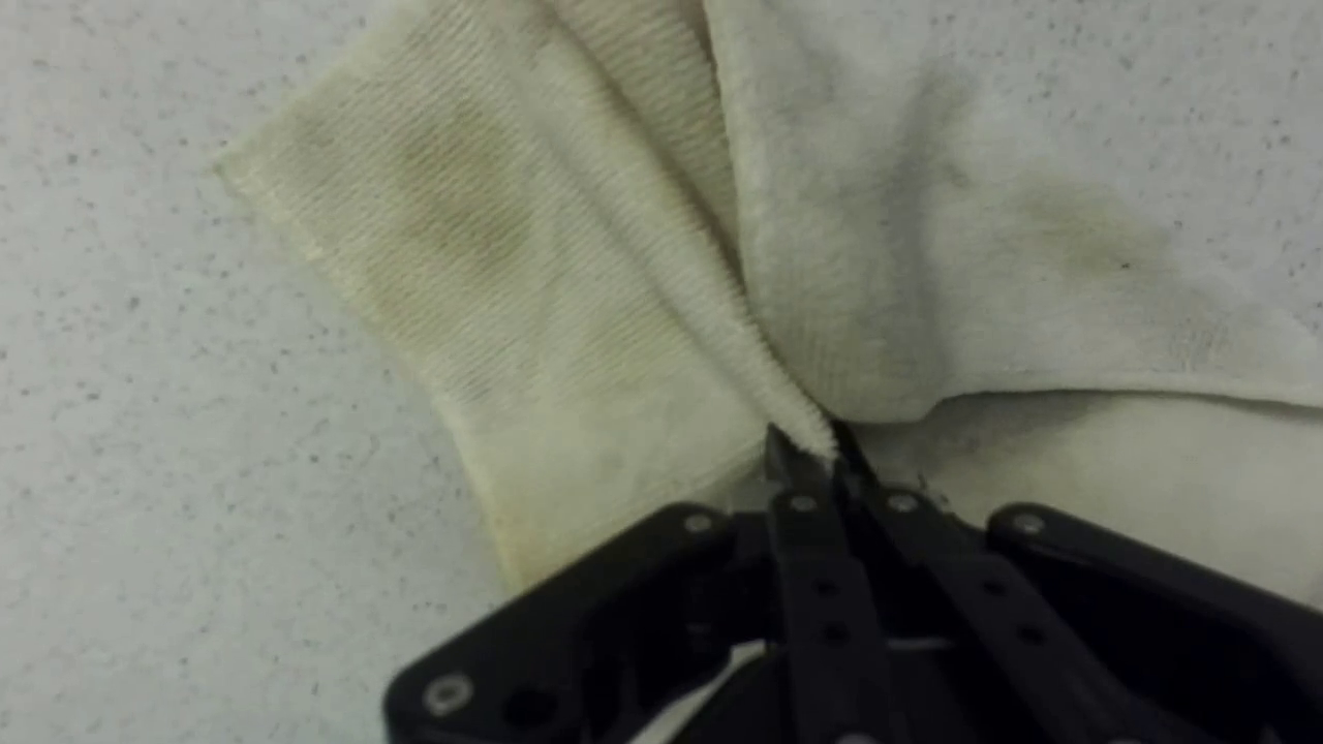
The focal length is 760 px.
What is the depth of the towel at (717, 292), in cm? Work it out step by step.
Actual span: about 21.2 cm
Edges: (339, 288), (1255, 300)
Span in pixels = sqrt((1255 - 339)^2 + (300 - 288)^2) = 916 px
Depth = focal length * actual span / span in pixels = 760 * 21.2 / 916 = 17.6 cm
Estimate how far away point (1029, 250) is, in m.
0.174
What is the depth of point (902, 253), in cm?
17.0
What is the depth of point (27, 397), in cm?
19.1
